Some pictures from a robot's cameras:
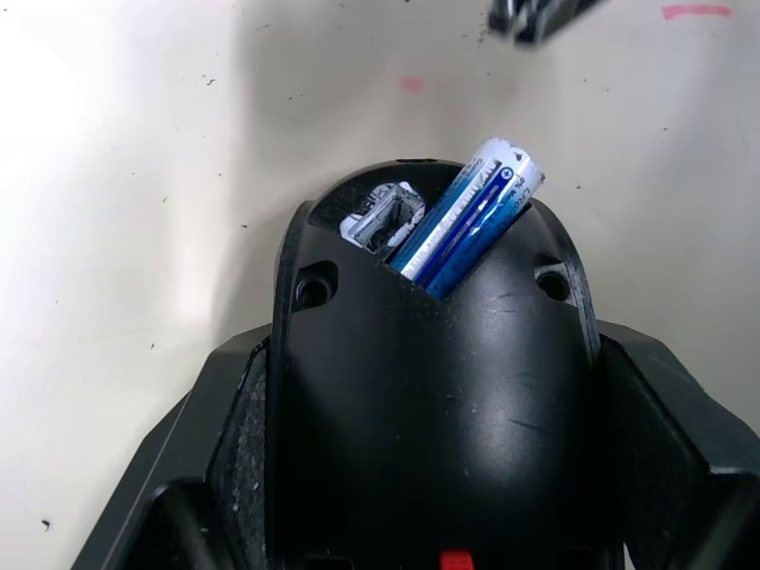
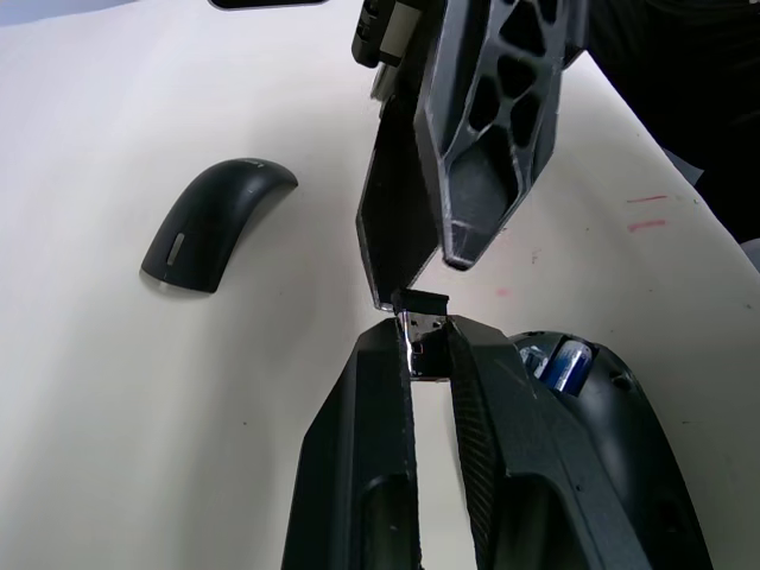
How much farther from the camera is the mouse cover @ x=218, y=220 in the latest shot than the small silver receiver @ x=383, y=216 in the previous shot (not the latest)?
18 cm.
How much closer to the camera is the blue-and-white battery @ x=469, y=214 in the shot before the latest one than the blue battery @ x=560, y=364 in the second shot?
10 cm.
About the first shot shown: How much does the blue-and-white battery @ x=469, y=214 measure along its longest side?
3 cm.
